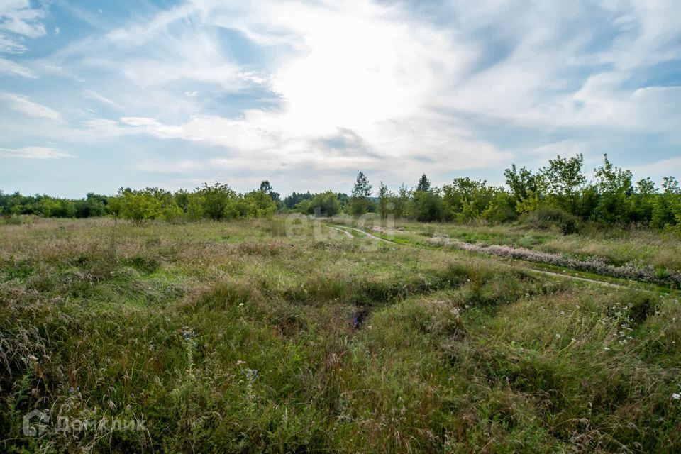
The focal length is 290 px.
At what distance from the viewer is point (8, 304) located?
4816 millimetres

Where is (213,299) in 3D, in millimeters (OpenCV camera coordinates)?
(-2918, 1666, 6613)

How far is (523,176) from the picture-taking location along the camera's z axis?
35.3m

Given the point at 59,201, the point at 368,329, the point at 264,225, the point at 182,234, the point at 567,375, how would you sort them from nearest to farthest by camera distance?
the point at 567,375, the point at 368,329, the point at 182,234, the point at 264,225, the point at 59,201

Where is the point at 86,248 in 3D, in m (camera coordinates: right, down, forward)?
(-8.45, 0.72, 9.59)

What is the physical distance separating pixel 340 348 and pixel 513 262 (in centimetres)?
1054

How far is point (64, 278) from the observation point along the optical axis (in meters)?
6.55

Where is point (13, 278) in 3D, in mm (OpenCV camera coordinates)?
(-7525, 1185, 6648)

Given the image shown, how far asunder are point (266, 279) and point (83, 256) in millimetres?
5668

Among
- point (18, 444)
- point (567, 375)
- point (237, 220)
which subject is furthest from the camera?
point (237, 220)

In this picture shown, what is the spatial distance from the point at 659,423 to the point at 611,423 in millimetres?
742

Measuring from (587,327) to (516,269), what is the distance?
5223mm

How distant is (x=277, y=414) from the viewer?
3.53m

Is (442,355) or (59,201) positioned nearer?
(442,355)

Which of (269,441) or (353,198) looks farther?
(353,198)

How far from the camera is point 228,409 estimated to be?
11.4 ft

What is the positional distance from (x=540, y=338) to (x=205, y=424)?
19.5ft

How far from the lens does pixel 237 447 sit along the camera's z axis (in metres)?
3.09

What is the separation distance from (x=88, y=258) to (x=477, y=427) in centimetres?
1068

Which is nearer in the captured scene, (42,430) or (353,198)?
(42,430)

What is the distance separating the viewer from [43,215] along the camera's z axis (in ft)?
159

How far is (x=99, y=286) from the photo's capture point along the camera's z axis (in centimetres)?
646

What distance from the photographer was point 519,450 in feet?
10.7
